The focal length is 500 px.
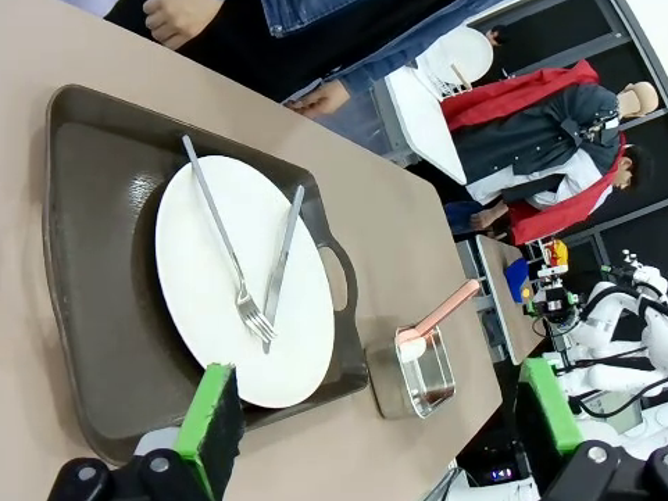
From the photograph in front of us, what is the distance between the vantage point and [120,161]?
0.408 meters

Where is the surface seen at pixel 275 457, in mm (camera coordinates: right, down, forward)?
(-58, 198, 455)

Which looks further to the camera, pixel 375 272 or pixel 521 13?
pixel 521 13

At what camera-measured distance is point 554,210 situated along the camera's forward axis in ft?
6.231

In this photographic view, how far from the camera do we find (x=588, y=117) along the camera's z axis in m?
1.795

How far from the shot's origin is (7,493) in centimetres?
23.5

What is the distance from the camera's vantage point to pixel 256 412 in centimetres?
44.8

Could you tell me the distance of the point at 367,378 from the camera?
628mm

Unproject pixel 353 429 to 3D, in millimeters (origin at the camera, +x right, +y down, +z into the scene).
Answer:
(21, 216, 583)

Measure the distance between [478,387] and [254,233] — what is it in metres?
0.721

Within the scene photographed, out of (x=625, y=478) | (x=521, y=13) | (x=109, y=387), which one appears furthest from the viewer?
(x=521, y=13)

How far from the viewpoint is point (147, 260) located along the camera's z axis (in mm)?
406

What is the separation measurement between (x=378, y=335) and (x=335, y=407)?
0.580ft

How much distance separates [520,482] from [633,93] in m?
1.625

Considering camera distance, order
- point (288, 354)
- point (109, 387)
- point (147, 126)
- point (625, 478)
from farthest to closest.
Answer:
point (288, 354)
point (147, 126)
point (109, 387)
point (625, 478)

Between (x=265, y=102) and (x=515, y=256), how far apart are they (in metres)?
2.193

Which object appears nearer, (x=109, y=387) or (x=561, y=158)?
(x=109, y=387)

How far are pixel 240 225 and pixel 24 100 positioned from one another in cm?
24.9

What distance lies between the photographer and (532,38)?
14.979ft

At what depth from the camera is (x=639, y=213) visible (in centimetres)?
411.8

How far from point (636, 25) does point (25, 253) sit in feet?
17.158

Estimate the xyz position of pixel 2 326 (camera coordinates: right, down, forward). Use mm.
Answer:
(-215, 50, 275)

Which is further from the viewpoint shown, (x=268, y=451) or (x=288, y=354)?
(x=288, y=354)
